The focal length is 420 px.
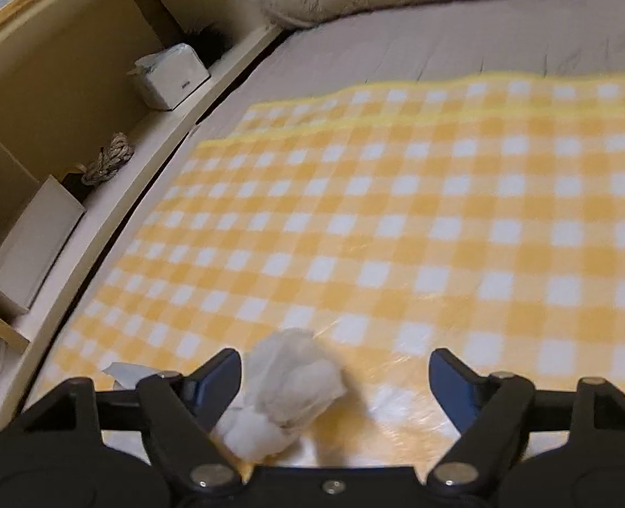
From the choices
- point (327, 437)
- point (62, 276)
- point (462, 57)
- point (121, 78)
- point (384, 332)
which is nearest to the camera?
point (327, 437)

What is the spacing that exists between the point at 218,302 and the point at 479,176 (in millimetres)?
208

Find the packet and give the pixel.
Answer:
(124,371)

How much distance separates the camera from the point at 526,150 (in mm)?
260

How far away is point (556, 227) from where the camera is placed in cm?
21.5

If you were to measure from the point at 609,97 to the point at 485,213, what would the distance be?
0.507 feet

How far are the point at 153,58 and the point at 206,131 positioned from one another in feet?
0.650

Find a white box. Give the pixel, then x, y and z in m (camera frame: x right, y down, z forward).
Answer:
[32, 250], at (-0.356, -0.004, 0.441)

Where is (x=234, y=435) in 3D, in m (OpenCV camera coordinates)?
(-0.037, 0.084, 0.178)

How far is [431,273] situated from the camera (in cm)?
24.0

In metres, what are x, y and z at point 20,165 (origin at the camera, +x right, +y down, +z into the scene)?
(-0.412, -0.123, 0.469)

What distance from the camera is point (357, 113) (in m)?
0.379

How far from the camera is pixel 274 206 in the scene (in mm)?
348

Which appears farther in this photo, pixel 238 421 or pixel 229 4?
pixel 229 4

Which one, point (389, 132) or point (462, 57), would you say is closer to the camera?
point (389, 132)

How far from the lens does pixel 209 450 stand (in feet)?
0.205

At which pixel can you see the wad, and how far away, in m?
(286, 398), 0.175 m

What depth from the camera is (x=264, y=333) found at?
0.265 m

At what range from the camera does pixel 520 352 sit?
7.26 inches

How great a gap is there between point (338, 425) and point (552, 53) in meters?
0.377

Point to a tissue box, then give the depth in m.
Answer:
[168,75], 0.585 m
